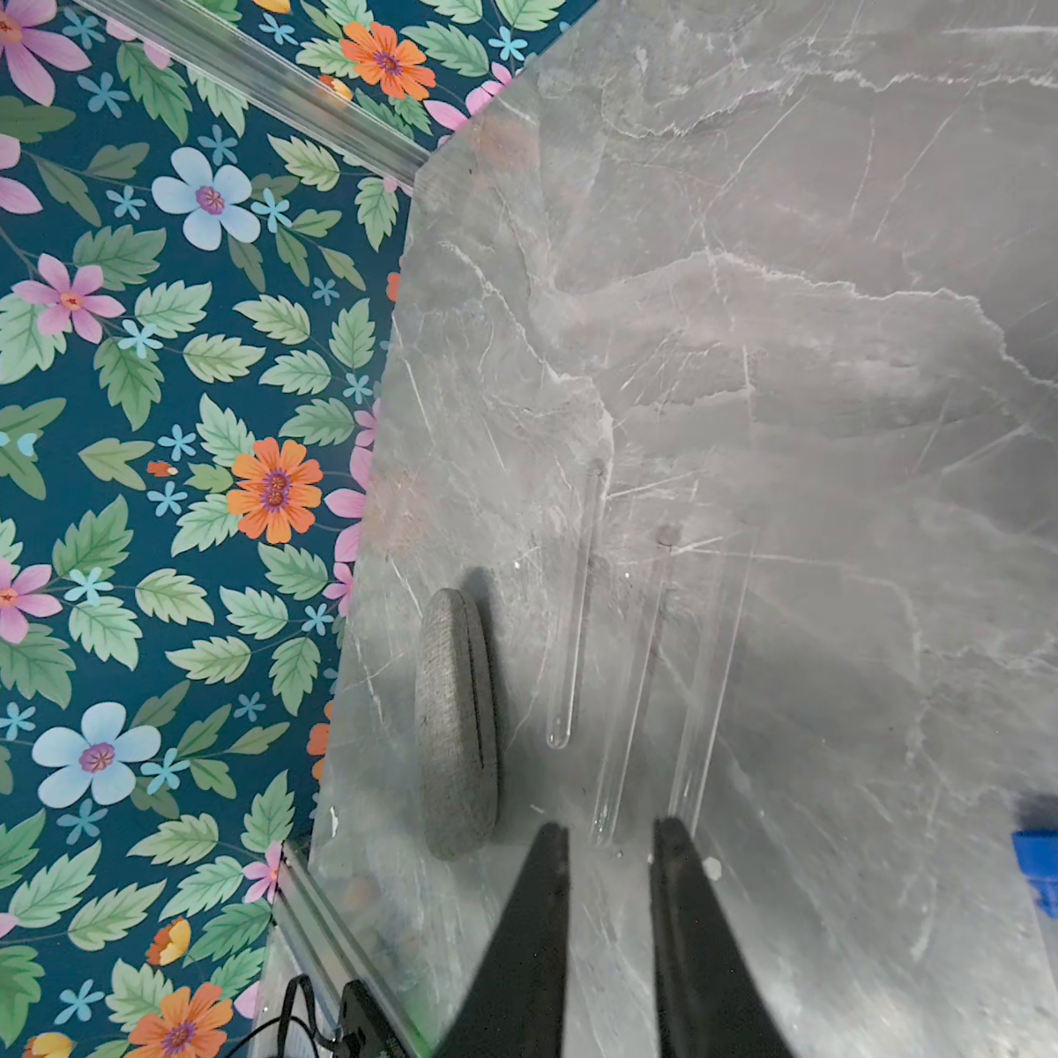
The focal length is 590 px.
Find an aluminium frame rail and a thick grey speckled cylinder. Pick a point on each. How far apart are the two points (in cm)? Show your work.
Aluminium frame rail: pixel (328, 926), depth: about 53.3 cm
Thick grey speckled cylinder: pixel (454, 723), depth: about 37.5 cm
Offset in the image plane: about 27.0 cm
Depth offset = 53.3 - 37.5 = 15.8 cm
Distance = sqrt(offset in the image plane^2 + depth offset^2) = sqrt(27.0^2 + 15.8^2) = 31.3 cm
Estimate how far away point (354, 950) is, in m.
0.489
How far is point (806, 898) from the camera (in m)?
0.232
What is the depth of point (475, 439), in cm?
47.9
